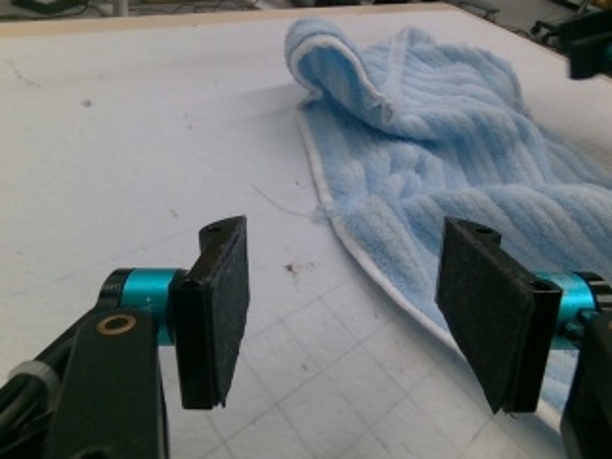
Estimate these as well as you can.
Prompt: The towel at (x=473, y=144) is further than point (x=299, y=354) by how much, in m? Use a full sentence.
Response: The depth of the towel at (x=473, y=144) minus the depth of point (x=299, y=354) comes out to 0.109 m.

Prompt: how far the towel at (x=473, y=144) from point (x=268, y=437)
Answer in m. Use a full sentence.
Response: The towel at (x=473, y=144) and point (x=268, y=437) sit about 0.209 m from each other.

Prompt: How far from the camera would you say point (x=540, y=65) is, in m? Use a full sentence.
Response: Seen from the camera, point (x=540, y=65) lies at a depth of 0.459 m.

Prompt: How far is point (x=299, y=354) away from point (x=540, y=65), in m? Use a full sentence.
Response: A straight line from point (x=299, y=354) to point (x=540, y=65) would be 0.466 m long.

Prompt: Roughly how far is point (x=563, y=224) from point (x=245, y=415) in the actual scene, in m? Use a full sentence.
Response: The real-world distance between point (x=563, y=224) and point (x=245, y=415) is approximately 0.164 m.

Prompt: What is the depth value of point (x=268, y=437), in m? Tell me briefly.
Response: The camera depth at point (x=268, y=437) is 0.125 m.

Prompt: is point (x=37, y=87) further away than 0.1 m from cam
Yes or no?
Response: yes

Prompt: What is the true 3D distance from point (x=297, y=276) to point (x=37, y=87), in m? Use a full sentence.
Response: A string stretched from point (x=297, y=276) to point (x=37, y=87) would measure 0.188 m.

